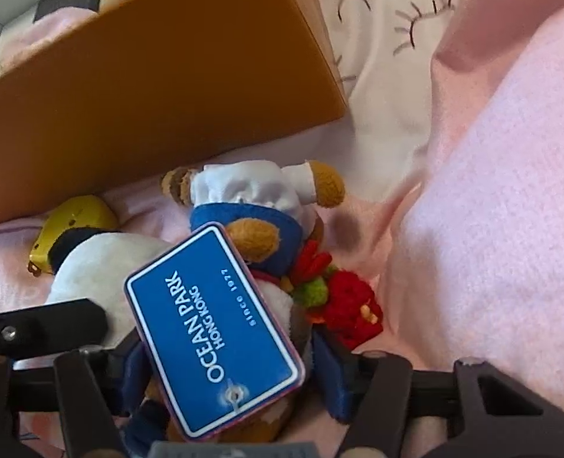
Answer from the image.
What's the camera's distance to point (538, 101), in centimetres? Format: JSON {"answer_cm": 12.2}
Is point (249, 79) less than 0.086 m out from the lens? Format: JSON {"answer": false}
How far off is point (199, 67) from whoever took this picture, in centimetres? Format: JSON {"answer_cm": 16.8}
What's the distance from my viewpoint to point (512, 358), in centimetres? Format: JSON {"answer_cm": 10.0}
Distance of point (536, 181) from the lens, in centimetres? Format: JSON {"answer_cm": 11.1}
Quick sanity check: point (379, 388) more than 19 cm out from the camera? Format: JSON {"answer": false}
